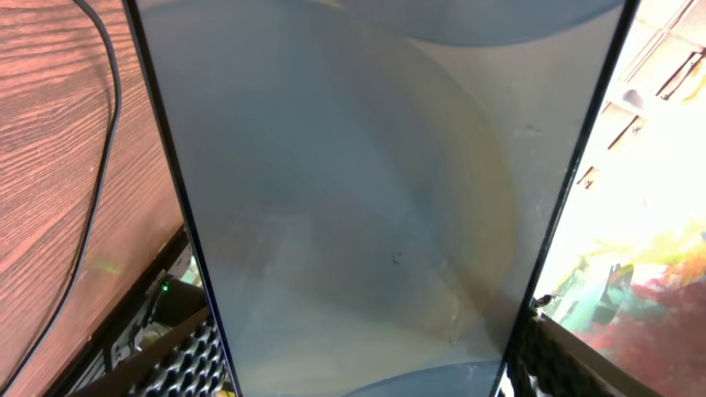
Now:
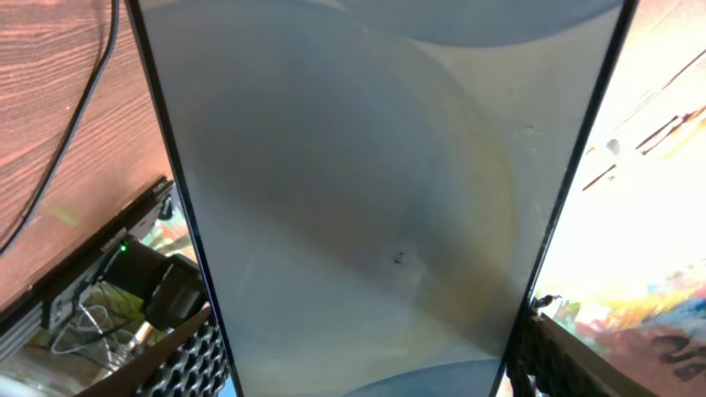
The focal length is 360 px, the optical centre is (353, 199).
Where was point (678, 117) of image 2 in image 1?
[696, 53]
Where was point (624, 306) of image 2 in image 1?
[681, 259]
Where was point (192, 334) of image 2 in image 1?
on the gripper
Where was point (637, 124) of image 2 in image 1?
[652, 69]
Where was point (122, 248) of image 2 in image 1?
[165, 288]
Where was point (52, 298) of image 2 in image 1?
[110, 344]
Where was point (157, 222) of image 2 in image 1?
[192, 259]
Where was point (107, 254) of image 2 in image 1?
[152, 296]
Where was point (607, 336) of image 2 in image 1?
[670, 295]
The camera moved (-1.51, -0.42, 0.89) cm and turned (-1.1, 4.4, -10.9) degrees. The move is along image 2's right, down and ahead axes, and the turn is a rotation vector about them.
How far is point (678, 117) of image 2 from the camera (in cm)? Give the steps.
Same point in image 1: (696, 53)
Lens distortion: small
Without the rotation = (696, 53) rotated by (1.1, -4.4, 10.9) degrees = (669, 116)
Parallax in x = 669 - 678 = -9 px, too small to triangulate
Estimated depth ≈ 80.7 cm
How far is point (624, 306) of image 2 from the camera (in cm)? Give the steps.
Same point in image 1: (681, 259)
Lens distortion: small
Without the rotation = (681, 259) rotated by (1.1, -4.4, 10.9) degrees = (617, 303)
Parallax in x = 617 - 624 = -7 px, too small to triangulate
Estimated depth ≈ 116.1 cm
